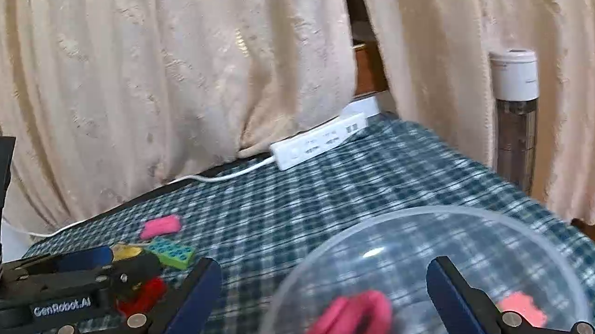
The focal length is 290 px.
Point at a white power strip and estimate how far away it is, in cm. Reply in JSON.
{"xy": [294, 150], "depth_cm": 49.4}
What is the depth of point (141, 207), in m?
0.539
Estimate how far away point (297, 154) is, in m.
0.499
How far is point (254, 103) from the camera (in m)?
0.545
